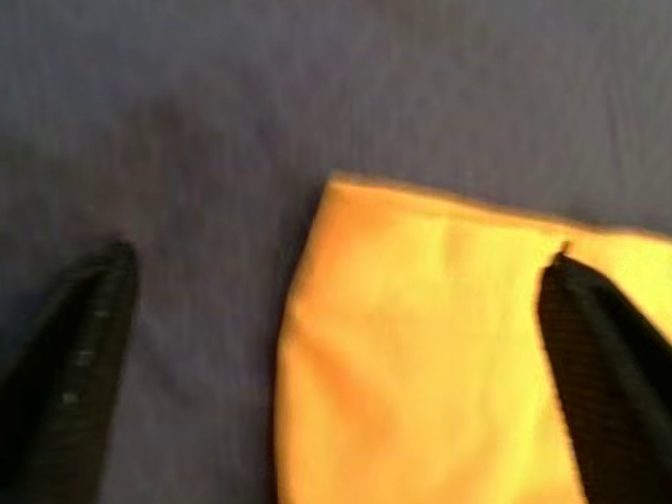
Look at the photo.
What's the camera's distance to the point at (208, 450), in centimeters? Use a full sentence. The point at (208, 450) is at a depth of 13.5 centimeters.
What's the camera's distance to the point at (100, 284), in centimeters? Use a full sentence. The point at (100, 284) is at a depth of 10.2 centimeters.
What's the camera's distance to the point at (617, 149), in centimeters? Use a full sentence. The point at (617, 149) is at a depth of 21.7 centimeters.
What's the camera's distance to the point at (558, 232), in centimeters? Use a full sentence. The point at (558, 232) is at a depth of 18.6 centimeters.
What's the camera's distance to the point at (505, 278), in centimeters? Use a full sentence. The point at (505, 278) is at a depth of 17.3 centimeters.
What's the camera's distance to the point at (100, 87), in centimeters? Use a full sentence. The point at (100, 87) is at a depth of 12.5 centimeters.
